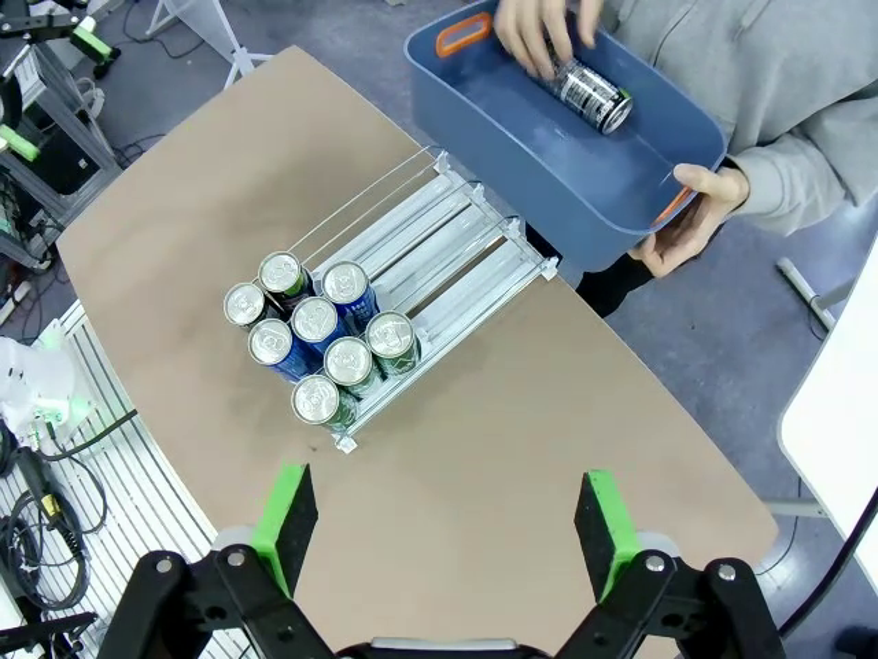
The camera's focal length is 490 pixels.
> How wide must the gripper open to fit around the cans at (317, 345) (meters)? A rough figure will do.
Approximately 0.05 meters.
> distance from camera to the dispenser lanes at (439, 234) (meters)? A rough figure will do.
Around 0.69 meters.
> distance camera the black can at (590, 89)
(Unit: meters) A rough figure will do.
That's 0.45 meters.
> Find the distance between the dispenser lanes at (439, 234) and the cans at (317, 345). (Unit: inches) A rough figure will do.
10 inches
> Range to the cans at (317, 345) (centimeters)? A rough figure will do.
52 centimeters from the camera.
